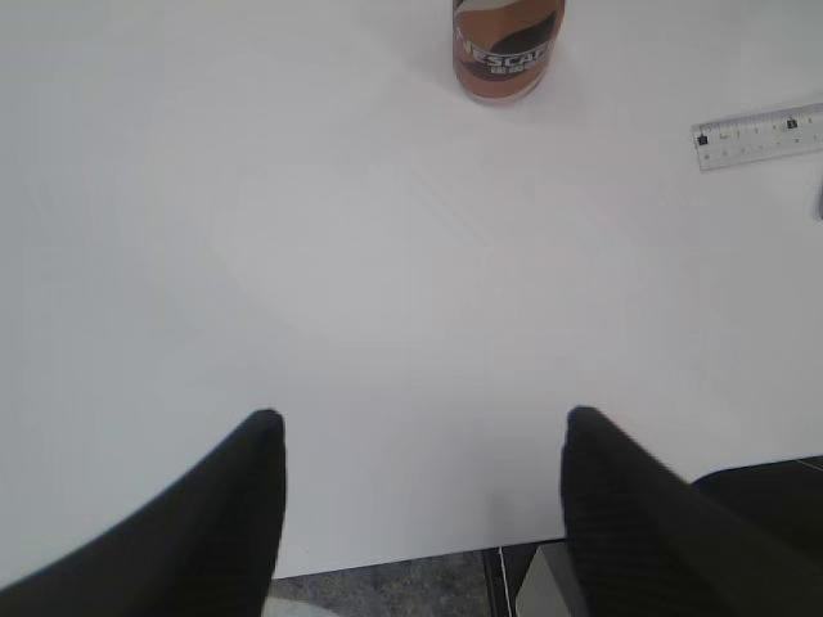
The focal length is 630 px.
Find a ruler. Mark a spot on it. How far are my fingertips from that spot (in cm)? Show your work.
Where the fingertips would meet: pixel (424, 454), depth ≈ 12.0 cm
Ruler: pixel (741, 140), depth ≈ 38.0 cm
Ahead = object depth − fingertip depth = 38.0 − 12.0 = 26.0 cm
Right of the fingertips ≈ 19.4 cm
Down from the fingertips ≈ -11.9 cm
Total distance = √(ahead² + right² + down²) = √(26.0² + 19.4² + (-11.9)²) = 34.6 cm
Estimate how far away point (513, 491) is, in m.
0.373
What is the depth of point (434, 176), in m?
0.393
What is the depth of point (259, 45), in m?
0.410
